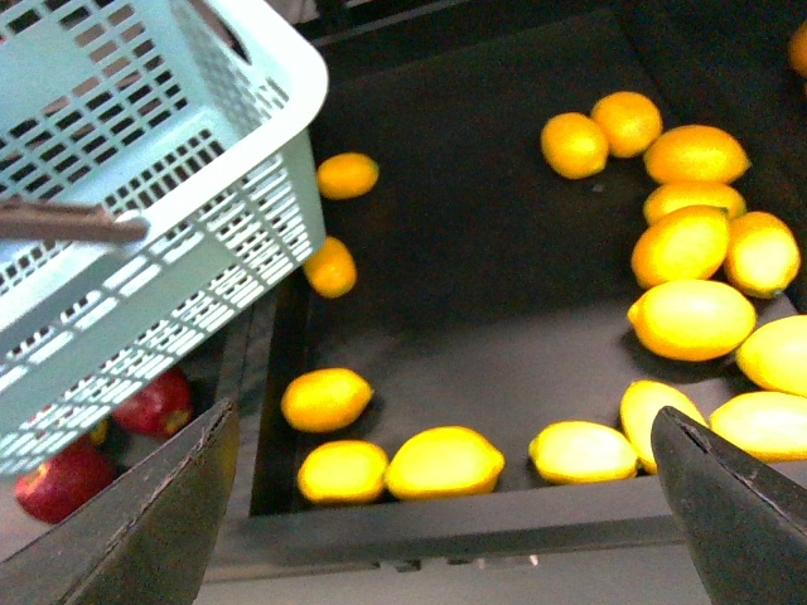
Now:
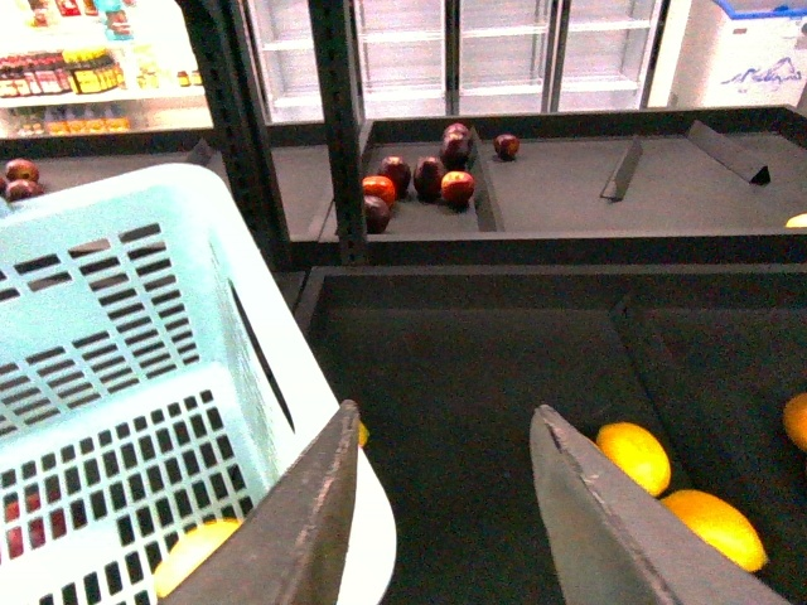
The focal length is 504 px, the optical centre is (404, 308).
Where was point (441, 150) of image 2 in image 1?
out of view
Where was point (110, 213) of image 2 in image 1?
out of view
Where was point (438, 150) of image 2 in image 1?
out of view
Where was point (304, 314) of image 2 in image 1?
hidden
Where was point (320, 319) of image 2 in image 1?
hidden
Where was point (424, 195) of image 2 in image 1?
out of view
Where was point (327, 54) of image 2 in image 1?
out of view
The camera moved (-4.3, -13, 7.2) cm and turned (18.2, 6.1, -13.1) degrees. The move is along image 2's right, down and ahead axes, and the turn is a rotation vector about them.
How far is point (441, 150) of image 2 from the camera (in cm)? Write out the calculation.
In image 1: out of view, so can't triangulate
Estimated depth ≈ 123.2 cm
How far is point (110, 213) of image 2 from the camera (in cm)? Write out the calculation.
In image 1: out of view, so can't triangulate
Estimated depth ≈ 31.3 cm
